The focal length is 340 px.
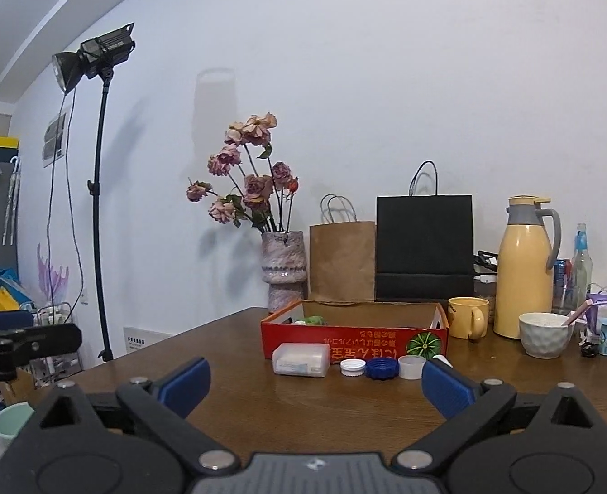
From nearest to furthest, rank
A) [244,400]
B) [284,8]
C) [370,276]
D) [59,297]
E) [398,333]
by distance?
[244,400]
[398,333]
[370,276]
[284,8]
[59,297]

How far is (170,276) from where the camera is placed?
1.281 m

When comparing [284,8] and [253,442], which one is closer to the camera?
[253,442]

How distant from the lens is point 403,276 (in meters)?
0.824

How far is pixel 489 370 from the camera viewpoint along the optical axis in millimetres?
465

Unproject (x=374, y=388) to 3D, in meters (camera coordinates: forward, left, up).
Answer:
(0.448, -0.101, -0.202)

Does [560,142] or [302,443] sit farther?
[560,142]

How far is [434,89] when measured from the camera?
875mm

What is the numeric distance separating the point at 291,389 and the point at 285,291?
0.509 m

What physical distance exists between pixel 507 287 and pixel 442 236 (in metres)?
0.214

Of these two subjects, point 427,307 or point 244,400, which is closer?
point 244,400

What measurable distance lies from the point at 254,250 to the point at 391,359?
2.317 feet

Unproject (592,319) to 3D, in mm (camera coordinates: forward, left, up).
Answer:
(507, -614, -135)

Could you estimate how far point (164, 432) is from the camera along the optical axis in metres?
0.060

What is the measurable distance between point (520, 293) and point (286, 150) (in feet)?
2.623

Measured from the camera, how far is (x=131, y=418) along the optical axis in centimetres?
7.0

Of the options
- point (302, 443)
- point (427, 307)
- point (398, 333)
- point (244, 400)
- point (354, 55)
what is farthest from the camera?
point (354, 55)

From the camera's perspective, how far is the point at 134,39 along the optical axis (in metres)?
1.386

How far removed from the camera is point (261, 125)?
0.752m

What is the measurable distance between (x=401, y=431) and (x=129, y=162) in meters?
1.506

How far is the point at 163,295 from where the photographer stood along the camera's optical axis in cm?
130.2

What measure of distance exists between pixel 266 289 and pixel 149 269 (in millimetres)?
576

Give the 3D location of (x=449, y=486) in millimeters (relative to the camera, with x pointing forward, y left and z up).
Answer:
(42, -25, -40)
